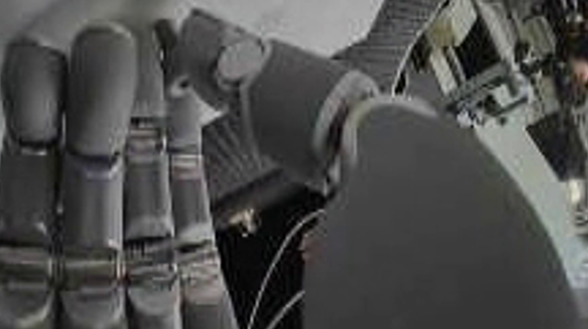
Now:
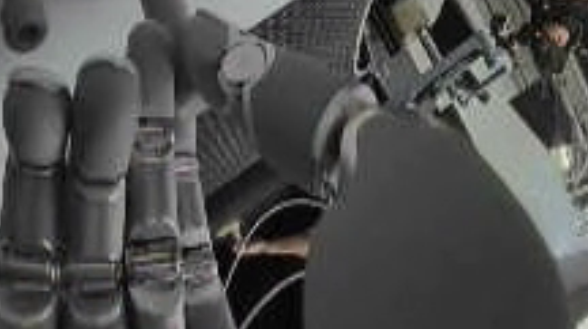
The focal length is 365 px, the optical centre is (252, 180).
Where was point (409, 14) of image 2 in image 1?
[438, 32]
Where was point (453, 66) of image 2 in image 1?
[476, 90]
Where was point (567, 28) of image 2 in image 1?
out of view
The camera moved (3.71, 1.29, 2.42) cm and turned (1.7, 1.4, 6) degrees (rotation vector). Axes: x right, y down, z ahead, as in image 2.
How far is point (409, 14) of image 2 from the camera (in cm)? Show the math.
In image 1: (438, 32)
Lens distortion: too large to triangulate
Depth by eye ≈ 120.1 cm
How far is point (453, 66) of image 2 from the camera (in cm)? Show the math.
In image 1: (476, 90)
Lens distortion: too large to triangulate
Depth by eye ≈ 108.3 cm
